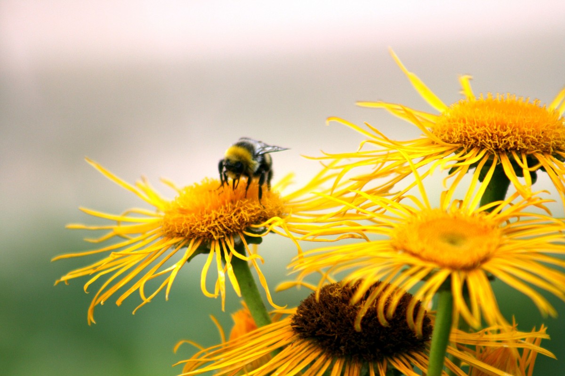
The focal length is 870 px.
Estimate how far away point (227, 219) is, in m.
0.211
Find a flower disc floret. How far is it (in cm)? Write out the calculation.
Pixel: (218, 211)
Endpoints: (163, 217), (282, 203)
Size in the image = sqrt((282 - 163)**2 + (217 - 203)**2) = 120 px
Actual size ~ 3.0 cm
Depth = focal length * actual size / size in the image = 870 * 3.0 / 120 = 21.8 cm
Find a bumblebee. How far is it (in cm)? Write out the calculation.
Pixel: (248, 163)
Endpoints: (220, 172), (287, 149)
Size in the image = sqrt((287 - 220)**2 + (172 - 149)**2) = 71 px
Actual size ~ 2.0 cm
Depth = focal length * actual size / size in the image = 870 * 2.0 / 71 = 24.5 cm
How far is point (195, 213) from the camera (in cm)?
21.2
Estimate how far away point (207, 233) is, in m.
0.211
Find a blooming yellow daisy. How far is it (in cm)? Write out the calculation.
Pixel: (189, 234)
Endpoints: (53, 259), (326, 200)
Size in the image = sqrt((326 - 53)**2 + (259 - 200)**2) = 279 px
Actual size ~ 6.8 cm
Depth = focal length * actual size / size in the image = 870 * 6.8 / 279 = 21.2 cm
